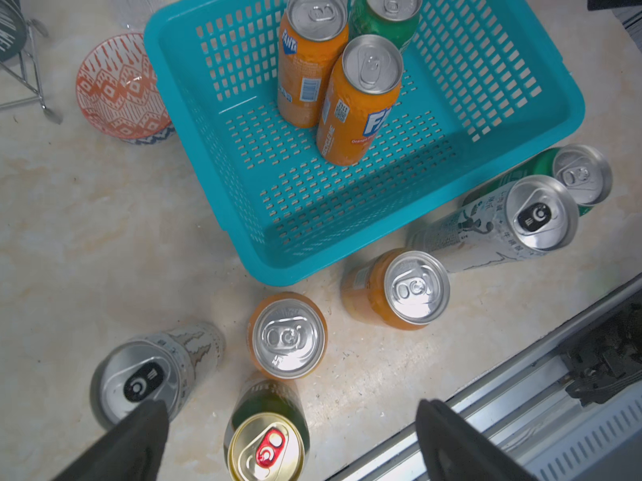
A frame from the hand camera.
If a divider were set up midway between the gold-top can at (x=267, y=435) and the green can at (x=388, y=19), which compartment would the gold-top can at (x=267, y=435) end up in, from the camera's view: left or right?
=> left
A robot computes the horizontal offset from the gold-top can at (x=267, y=435) to the orange Fanta can at (x=364, y=85) in image pixels, with x increasing rightward. Is that offset negative or positive?
=> positive
If the turquoise basket at (x=489, y=102) were nudged toward the picture's centre line, which way would it travel, right or left?
=> left
To protect a centred gripper from the turquoise basket at (x=489, y=102), on which side should a bumper pad go, right or left?
=> right
